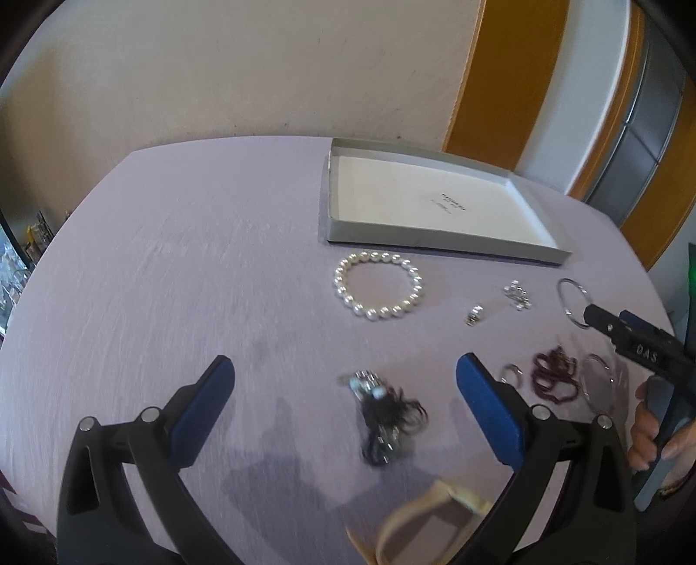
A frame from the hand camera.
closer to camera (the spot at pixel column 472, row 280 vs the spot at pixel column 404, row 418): the spot at pixel column 404, row 418
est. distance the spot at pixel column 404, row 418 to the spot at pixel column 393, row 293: 9.8 centimeters
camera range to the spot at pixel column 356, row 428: 14.3 centimeters
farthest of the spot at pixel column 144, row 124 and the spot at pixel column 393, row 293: the spot at pixel column 144, row 124
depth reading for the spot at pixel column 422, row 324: 19.3 centimeters
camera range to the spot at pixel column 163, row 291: 18.2 centimeters
